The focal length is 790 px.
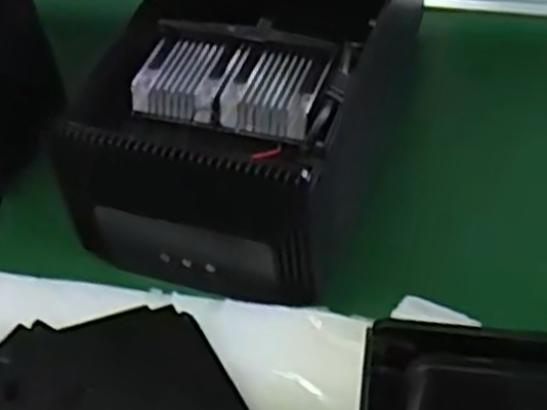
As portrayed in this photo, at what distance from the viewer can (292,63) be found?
593mm

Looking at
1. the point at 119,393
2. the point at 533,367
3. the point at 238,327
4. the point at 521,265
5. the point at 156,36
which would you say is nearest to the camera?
the point at 533,367

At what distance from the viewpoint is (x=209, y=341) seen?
1.775 feet

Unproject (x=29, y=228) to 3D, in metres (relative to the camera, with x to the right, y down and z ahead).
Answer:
(-0.197, 0.019, 0.635)

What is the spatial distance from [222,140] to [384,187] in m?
0.27

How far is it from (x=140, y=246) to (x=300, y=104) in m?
0.16

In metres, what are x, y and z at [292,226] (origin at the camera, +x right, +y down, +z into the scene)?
(0.012, 0.014, 0.516)

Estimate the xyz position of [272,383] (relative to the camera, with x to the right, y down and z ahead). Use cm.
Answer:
(0.0, 11.5, 51.7)

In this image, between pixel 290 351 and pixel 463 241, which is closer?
pixel 290 351

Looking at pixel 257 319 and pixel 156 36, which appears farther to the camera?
pixel 156 36

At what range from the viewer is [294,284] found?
1.813 ft

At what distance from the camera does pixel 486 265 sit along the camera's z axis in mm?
740

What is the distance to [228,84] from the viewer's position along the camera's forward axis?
1.938 ft

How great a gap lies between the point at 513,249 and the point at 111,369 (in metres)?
0.42

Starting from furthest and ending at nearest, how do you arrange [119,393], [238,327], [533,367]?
[238,327] > [119,393] > [533,367]

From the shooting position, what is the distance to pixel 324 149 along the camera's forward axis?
507 millimetres

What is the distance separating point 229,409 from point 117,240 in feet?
0.53

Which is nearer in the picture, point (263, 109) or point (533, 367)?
point (533, 367)

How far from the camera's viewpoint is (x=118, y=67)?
2.001 ft

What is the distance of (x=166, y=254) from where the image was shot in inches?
22.95

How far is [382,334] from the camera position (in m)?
0.38

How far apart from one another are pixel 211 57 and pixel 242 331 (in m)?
0.21

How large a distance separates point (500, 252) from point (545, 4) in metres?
0.47
